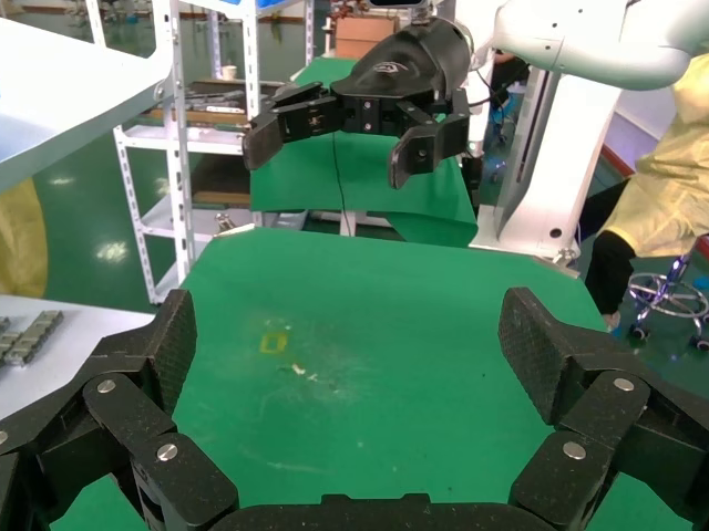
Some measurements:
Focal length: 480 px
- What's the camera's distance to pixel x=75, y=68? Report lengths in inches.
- Roughly 21.0 inches from the viewpoint.
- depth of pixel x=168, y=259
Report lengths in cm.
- Roughly 215.3 centimetres.
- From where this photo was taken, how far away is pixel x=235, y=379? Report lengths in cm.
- The camera is 55.0 centimetres from pixel x=235, y=379.
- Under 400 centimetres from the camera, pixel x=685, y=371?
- Yes
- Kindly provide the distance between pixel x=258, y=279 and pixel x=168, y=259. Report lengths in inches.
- About 62.6 inches, straight-line.
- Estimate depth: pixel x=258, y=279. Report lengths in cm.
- Roughly 72.9 centimetres.
